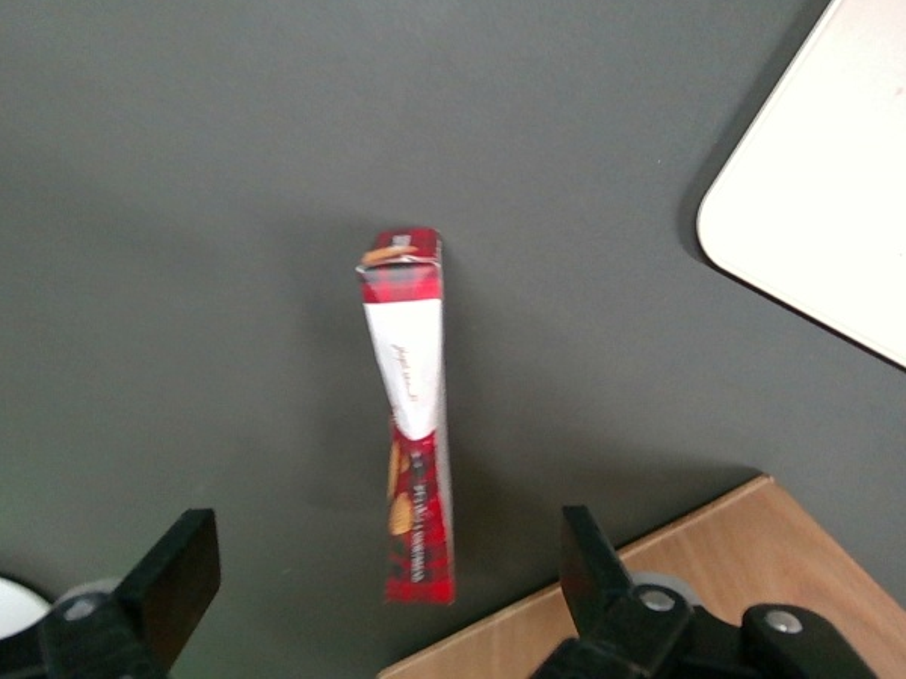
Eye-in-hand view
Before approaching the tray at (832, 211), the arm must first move two hundred sixty-six millimetres right and eighty-eight millimetres up.
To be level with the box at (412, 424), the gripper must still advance one hundred forty millimetres.
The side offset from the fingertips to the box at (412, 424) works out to six millimetres right.
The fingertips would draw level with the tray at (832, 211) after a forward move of two hundred fifteen millimetres.
